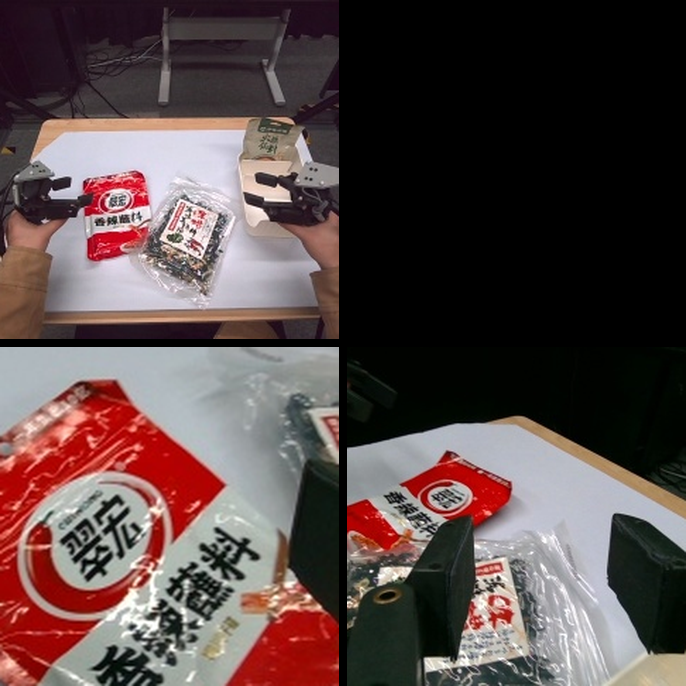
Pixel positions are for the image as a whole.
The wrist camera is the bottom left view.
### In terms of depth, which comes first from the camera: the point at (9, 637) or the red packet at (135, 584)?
Pretty sure it's the point at (9, 637).

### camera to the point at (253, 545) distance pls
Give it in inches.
Roughly 10.0 inches.

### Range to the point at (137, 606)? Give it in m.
It's about 0.218 meters away.

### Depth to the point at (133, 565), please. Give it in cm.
23.0 centimeters from the camera.

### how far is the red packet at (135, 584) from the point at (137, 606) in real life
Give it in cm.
I'd say 1.1 centimeters.

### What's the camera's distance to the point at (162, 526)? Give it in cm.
Approximately 24.5 centimeters.

